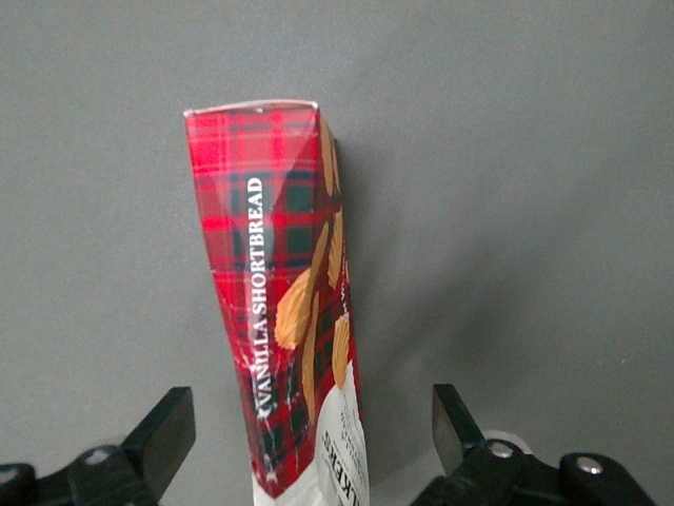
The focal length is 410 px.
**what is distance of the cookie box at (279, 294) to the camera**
0.117m

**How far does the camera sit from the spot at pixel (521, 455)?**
0.101m

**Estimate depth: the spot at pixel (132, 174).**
0.230m

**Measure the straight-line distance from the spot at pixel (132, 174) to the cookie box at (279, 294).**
0.161m

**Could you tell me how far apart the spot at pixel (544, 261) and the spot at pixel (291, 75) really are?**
0.179m

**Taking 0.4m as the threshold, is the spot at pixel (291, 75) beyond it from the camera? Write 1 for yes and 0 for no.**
0

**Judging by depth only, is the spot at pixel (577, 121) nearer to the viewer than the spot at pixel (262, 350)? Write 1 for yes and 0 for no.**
0

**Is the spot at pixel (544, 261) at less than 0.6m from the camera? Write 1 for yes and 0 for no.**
1

